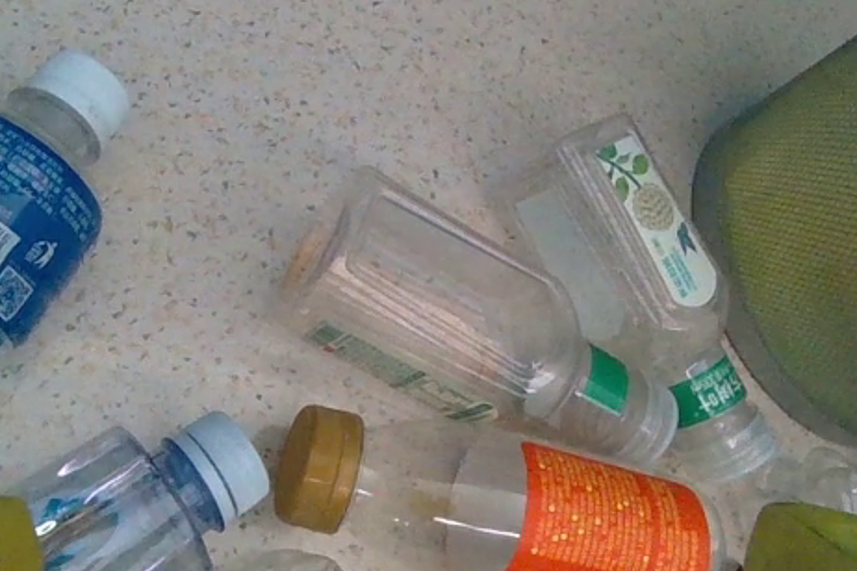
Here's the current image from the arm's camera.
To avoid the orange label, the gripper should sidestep left.
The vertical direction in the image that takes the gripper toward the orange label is down.
